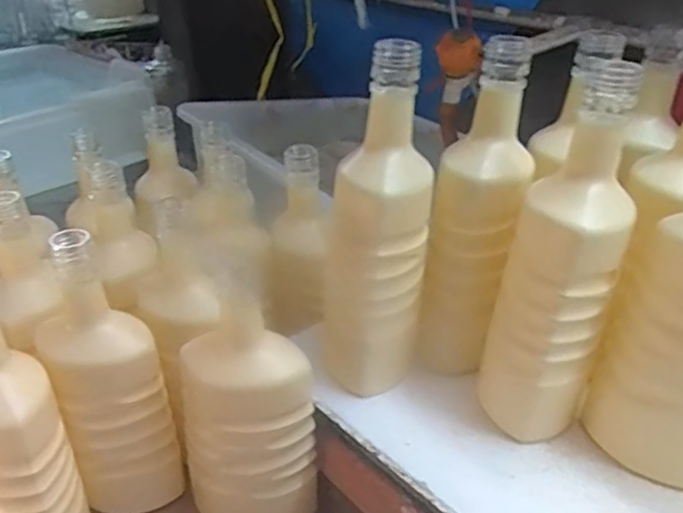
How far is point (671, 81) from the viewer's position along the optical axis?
20.65 inches

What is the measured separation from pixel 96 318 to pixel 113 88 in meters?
0.65

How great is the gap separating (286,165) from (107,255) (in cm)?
18.4

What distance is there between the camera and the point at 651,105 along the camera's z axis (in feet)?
1.74

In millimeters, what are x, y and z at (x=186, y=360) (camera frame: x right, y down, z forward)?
(-116, 78, 453)

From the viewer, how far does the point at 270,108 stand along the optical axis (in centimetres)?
96.8

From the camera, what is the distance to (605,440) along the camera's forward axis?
1.445 ft

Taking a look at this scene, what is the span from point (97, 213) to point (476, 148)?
36.9 cm

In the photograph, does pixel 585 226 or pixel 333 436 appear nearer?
pixel 585 226

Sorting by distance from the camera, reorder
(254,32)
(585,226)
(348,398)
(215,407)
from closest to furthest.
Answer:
(585,226) < (215,407) < (348,398) < (254,32)

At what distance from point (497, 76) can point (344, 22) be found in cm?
54.4

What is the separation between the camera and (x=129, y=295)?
1.744 ft

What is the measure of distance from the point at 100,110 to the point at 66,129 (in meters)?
0.06

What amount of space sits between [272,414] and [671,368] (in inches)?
10.30

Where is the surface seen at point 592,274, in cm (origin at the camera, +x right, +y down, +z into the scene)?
(15.4, 1.2, 39.3)

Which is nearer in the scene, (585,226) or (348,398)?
(585,226)

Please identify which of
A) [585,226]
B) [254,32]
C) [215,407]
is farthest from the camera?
[254,32]

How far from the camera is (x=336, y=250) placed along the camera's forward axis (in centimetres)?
46.6

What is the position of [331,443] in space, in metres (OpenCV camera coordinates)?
(-0.009, 0.146, 0.474)

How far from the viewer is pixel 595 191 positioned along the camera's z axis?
0.39m

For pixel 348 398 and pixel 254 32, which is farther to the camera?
pixel 254 32

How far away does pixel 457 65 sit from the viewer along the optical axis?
0.68 metres

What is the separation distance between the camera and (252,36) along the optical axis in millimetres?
1206
